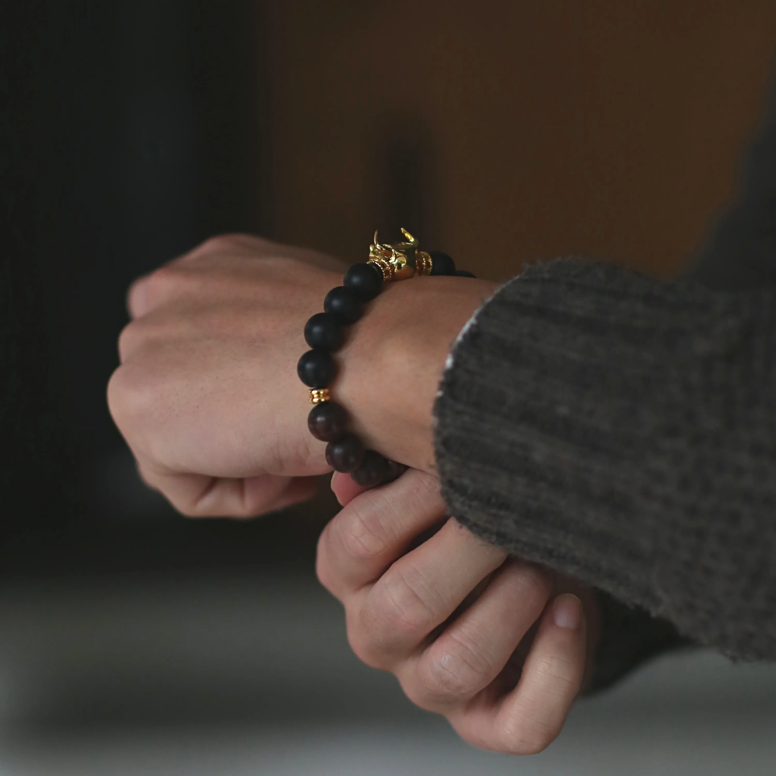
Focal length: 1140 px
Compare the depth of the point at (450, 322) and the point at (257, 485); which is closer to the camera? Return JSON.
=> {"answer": "point at (450, 322)"}
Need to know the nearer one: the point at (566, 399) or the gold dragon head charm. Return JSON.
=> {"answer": "point at (566, 399)"}
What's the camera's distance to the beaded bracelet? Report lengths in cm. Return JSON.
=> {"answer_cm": 31.1}
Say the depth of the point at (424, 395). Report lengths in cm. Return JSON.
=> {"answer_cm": 29.2}
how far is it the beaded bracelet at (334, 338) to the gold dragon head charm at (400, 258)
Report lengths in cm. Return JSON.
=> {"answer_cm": 4.0}
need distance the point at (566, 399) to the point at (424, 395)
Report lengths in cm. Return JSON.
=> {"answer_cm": 4.0}
